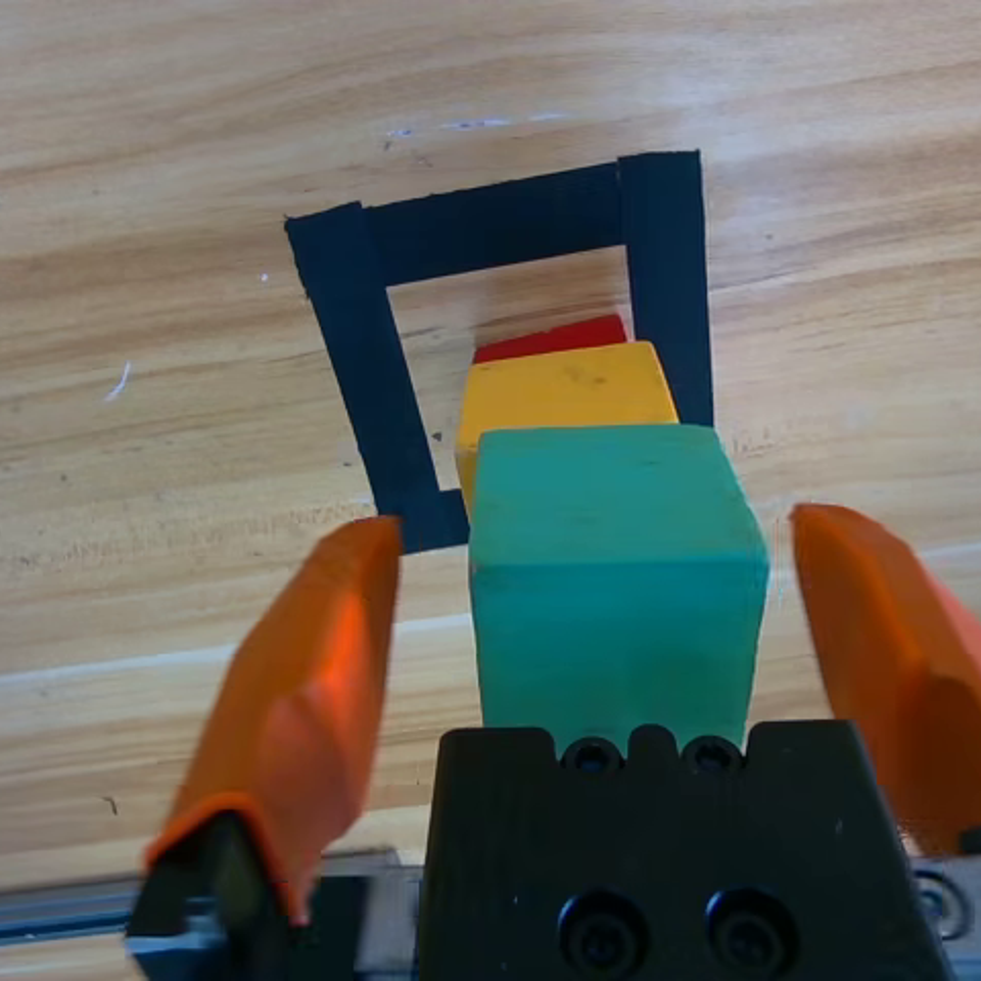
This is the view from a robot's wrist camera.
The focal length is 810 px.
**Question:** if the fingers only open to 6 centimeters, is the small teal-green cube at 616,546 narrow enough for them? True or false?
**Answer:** true

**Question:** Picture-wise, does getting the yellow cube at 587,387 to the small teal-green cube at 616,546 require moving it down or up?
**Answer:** down

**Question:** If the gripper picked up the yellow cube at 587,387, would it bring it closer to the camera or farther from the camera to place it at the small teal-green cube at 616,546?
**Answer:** closer

